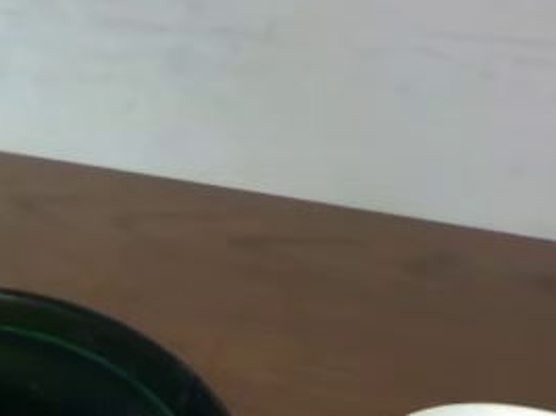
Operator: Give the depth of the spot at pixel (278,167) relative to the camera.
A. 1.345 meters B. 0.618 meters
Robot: B
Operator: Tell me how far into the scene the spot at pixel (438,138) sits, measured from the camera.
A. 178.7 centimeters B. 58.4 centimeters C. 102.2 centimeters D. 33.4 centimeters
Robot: B
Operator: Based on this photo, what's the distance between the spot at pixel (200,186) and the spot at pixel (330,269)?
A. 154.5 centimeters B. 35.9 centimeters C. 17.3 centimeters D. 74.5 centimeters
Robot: C
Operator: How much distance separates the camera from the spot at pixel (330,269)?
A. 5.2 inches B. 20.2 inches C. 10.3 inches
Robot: B
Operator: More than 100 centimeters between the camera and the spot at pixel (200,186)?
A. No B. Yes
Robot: A
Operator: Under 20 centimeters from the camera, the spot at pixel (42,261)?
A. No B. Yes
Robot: A
